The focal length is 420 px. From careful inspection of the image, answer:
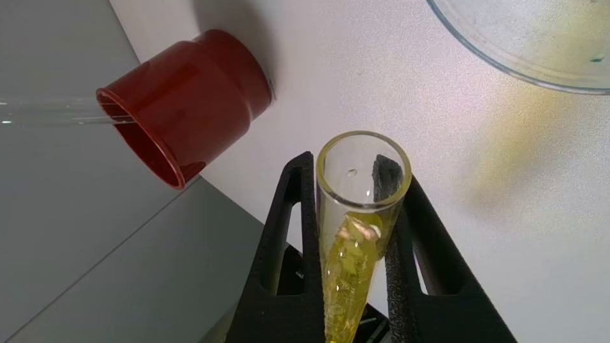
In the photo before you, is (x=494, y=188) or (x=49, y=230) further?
(x=49, y=230)

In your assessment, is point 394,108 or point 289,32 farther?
point 289,32

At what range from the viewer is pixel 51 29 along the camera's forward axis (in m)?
0.377

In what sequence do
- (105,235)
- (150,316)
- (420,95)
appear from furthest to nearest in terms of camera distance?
(150,316)
(105,235)
(420,95)

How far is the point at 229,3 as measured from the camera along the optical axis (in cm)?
26.6

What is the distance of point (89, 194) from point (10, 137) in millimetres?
117

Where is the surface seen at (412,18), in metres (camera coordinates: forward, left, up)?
(0.178, -0.046, 0.065)

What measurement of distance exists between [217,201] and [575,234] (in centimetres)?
57.9

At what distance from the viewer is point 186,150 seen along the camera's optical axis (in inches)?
10.18

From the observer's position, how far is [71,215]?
19.12 inches

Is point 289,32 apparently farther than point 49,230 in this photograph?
No

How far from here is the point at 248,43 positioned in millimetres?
281

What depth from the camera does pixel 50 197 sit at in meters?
0.455

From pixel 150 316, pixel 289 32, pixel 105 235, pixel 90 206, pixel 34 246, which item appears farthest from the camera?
pixel 150 316

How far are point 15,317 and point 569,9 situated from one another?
605 millimetres

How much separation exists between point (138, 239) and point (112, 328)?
0.543 ft

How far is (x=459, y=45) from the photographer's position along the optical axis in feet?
0.558

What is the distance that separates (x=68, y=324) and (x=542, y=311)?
57.8cm

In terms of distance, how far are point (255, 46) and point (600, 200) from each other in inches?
8.39

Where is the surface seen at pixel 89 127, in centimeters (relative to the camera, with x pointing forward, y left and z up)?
(45.1, 23.3, 4.7)

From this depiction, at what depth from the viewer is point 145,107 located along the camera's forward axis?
0.807ft

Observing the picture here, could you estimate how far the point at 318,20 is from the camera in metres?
0.219

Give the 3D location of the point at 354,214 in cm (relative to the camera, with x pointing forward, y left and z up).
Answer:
(9.9, -1.2, -1.0)
